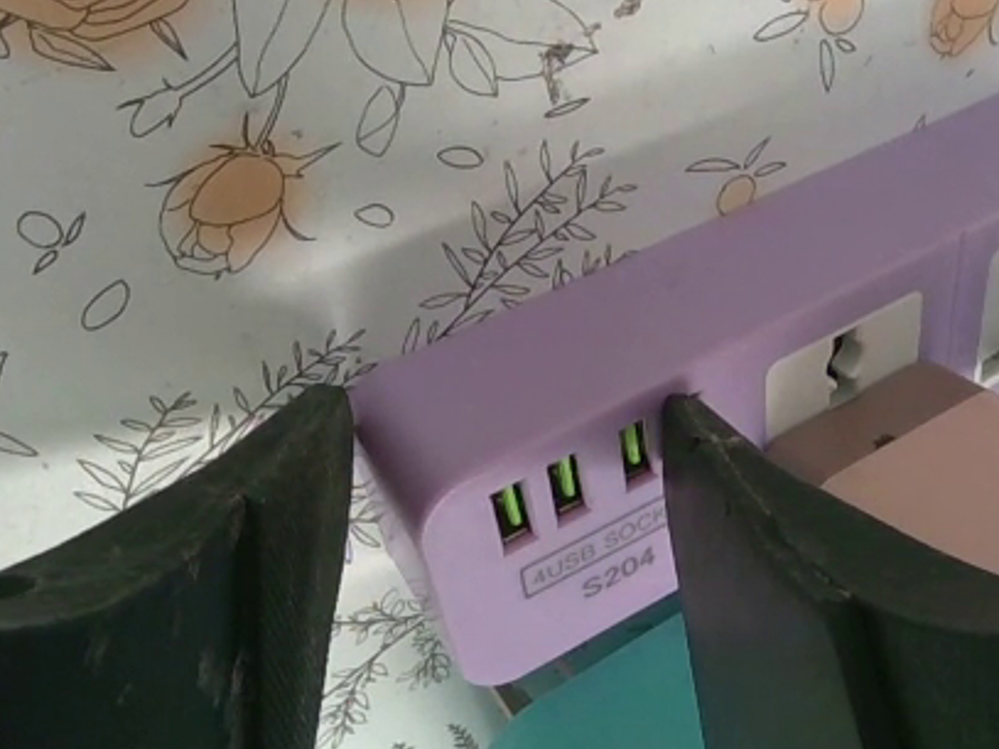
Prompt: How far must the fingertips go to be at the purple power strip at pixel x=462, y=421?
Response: 0.008 metres

